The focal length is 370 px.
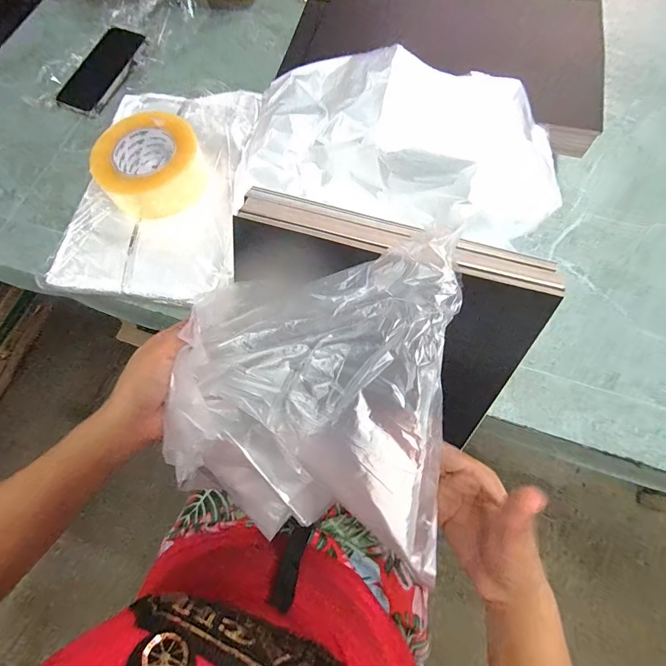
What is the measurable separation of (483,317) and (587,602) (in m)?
1.251

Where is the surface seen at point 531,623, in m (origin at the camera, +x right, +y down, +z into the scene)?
(0.130, 0.191, 0.271)

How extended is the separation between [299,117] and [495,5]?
42.1 centimetres

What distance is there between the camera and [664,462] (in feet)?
1.303

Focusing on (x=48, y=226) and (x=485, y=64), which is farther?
(x=485, y=64)

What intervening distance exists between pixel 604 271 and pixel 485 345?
0.228m

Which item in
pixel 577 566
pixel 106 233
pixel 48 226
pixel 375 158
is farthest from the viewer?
pixel 577 566

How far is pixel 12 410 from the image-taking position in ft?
4.732

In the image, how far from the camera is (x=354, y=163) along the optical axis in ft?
1.416

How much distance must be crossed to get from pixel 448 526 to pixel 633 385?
0.877 feet

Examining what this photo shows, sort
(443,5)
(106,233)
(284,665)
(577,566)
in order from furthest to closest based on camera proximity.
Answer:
(577,566) → (443,5) → (106,233) → (284,665)

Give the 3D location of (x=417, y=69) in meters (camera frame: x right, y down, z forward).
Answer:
(0.091, -0.286, 0.389)

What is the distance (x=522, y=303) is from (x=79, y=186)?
0.611 metres

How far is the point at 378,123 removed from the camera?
386 millimetres

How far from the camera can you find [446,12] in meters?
0.595

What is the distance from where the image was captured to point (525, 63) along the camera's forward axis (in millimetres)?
603

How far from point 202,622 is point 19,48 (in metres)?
0.937

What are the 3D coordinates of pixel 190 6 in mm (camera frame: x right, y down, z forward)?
(-238, -548, 575)

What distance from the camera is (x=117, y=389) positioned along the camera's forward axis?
29.9 cm

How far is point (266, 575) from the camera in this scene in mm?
408

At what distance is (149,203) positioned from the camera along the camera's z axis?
1.502 ft

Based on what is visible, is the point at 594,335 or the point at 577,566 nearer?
the point at 594,335
